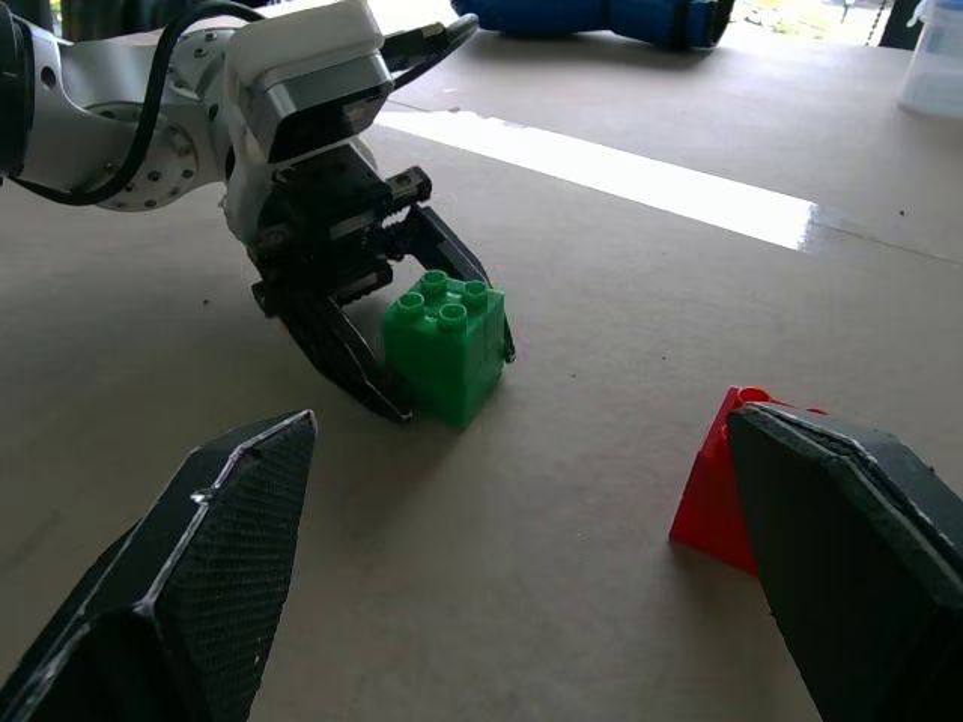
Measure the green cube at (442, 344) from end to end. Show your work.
Physical size: about 4.6 cm
Edge pixels: (415, 399), (474, 282)
Apparent size = sqrt((474 - 415)^2 + (399 - 282)^2) = 131 px
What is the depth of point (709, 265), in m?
0.280
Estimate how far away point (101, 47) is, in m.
0.239
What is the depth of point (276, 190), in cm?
22.0
